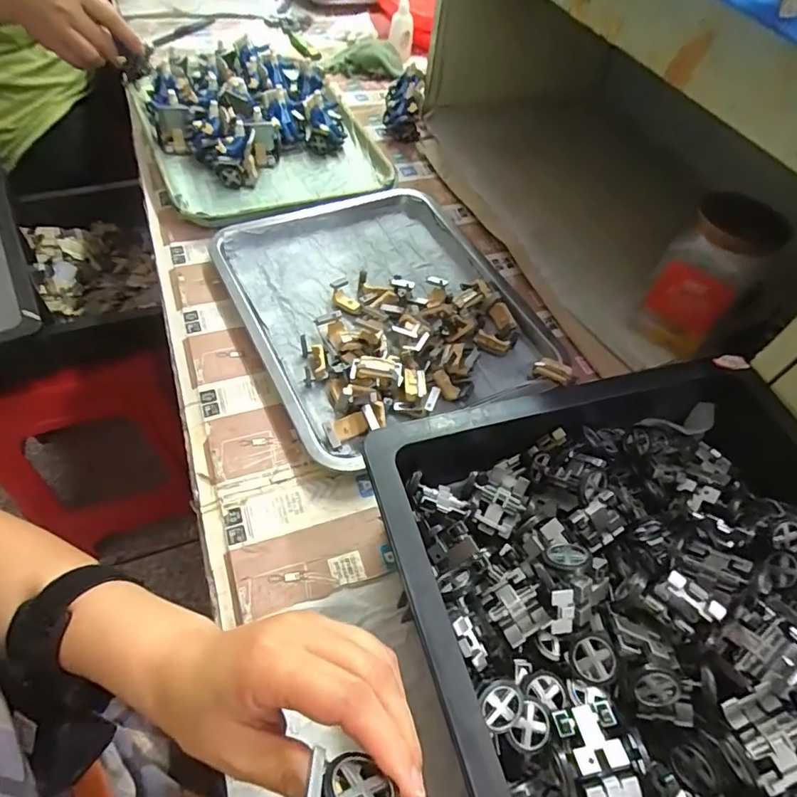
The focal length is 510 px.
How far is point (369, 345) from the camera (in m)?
0.49
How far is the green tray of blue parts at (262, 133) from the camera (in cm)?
64.0
